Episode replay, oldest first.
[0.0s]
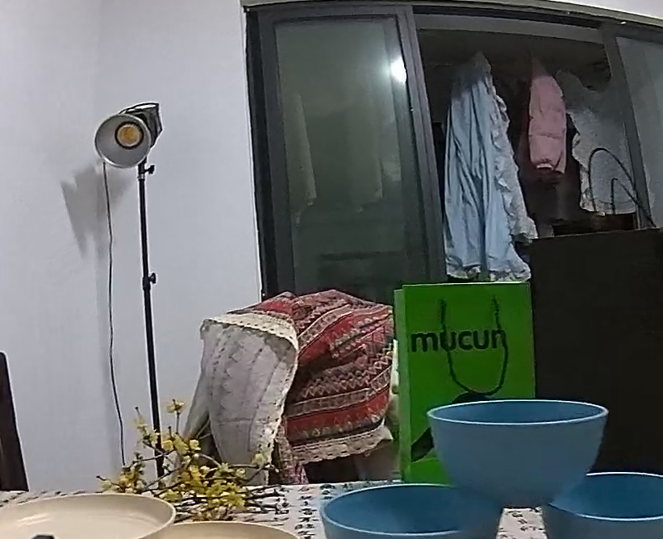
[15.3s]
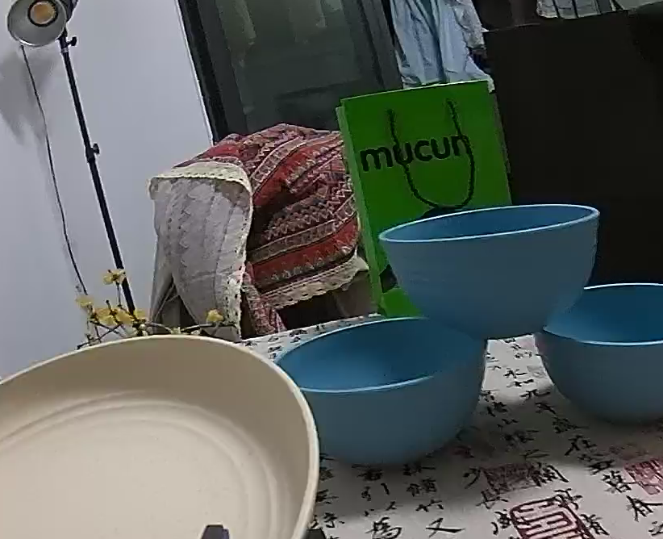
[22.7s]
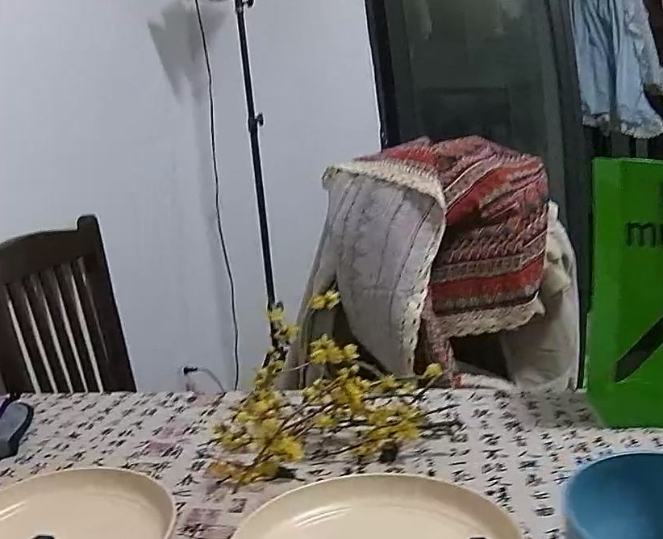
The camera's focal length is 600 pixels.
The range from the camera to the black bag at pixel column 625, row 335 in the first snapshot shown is 2 feet.
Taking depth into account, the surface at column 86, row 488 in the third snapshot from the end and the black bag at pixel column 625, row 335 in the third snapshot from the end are 6 feet apart.
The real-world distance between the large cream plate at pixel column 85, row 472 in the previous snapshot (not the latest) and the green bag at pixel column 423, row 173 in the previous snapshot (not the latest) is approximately 2 feet.
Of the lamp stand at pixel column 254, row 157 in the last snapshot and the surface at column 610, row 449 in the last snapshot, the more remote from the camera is the lamp stand at pixel column 254, row 157 in the last snapshot.
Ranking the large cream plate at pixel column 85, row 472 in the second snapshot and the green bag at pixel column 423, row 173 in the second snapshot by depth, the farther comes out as the green bag.
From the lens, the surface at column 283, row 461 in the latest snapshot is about 2 feet away.
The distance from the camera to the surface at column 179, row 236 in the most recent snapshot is 6 feet.
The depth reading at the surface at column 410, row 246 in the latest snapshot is 4 feet.
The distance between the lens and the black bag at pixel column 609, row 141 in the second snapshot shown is 2 feet.
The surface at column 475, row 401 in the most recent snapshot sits 2 feet from the camera.
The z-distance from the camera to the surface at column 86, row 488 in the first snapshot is 6 feet.
